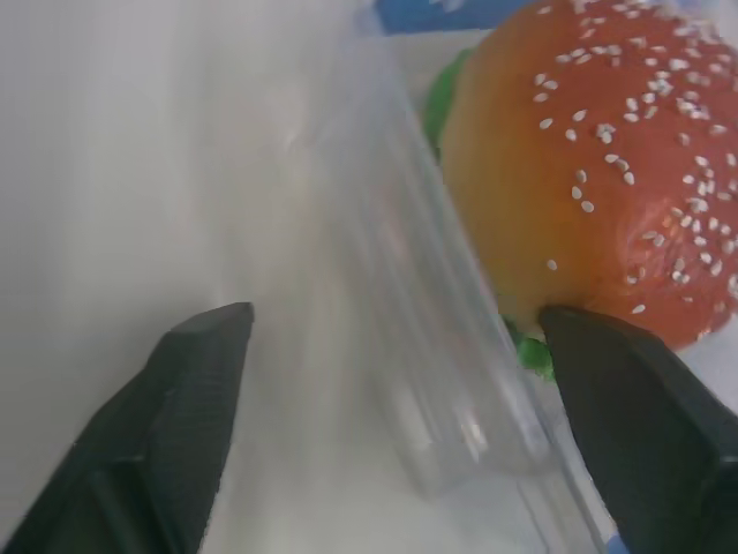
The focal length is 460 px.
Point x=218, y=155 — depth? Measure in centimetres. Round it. about 12 centimetres
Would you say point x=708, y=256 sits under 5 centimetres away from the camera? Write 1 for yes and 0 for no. 0
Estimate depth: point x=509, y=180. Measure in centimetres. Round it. about 9 centimetres
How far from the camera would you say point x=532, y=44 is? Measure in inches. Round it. about 4 inches
